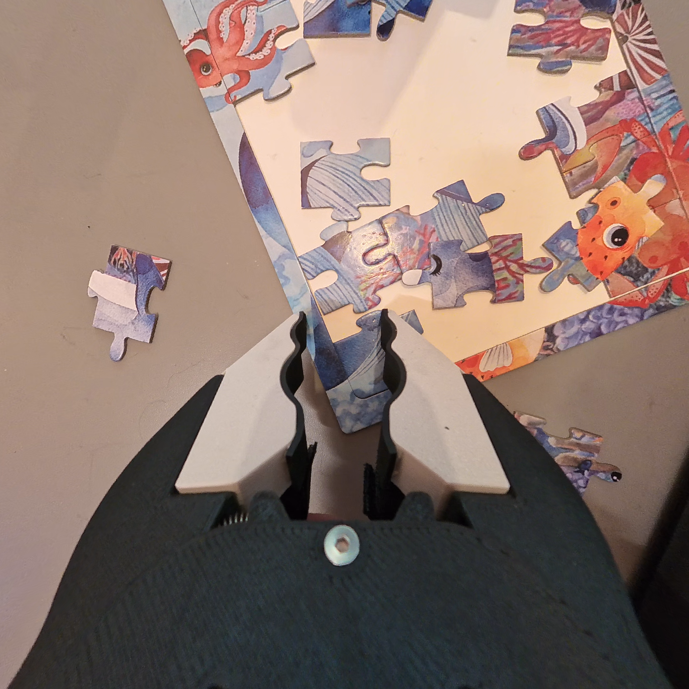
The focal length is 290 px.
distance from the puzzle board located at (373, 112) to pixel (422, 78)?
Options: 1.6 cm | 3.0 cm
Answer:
3.0 cm
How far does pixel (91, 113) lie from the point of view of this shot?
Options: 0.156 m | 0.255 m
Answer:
0.156 m
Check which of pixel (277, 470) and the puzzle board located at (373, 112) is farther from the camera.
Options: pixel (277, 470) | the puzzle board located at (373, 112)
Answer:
the puzzle board located at (373, 112)
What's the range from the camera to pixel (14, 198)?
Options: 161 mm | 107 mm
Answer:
161 mm
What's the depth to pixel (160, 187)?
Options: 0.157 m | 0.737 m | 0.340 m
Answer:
0.157 m
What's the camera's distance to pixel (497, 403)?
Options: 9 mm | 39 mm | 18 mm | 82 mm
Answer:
82 mm
